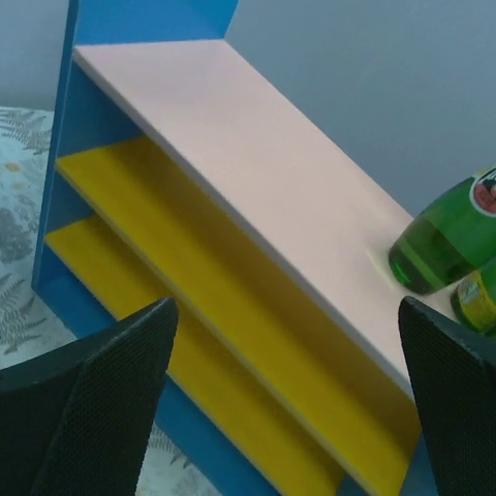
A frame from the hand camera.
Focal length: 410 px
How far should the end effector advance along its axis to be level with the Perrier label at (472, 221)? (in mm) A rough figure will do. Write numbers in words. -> One hundred thirty-five millimetres.
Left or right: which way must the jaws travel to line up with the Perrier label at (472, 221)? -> Right.
